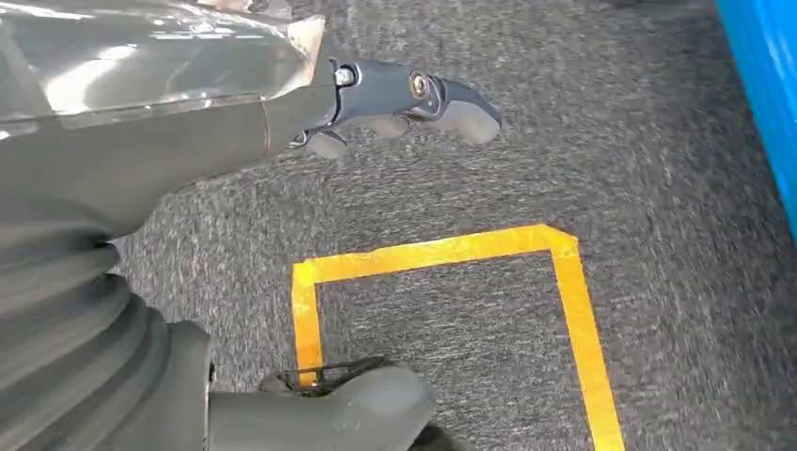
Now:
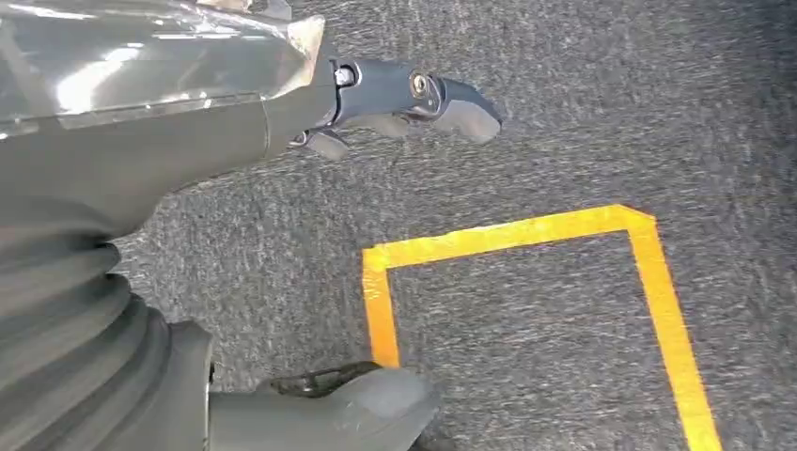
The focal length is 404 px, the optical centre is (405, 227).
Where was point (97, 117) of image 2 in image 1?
on the gripper
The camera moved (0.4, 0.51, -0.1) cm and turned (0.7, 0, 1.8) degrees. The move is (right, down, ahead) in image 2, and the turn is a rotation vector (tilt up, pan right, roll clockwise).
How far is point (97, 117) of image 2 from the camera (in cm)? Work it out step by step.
In image 1: it moves with the camera, so can't triangulate
Depth ~ 6.4 cm
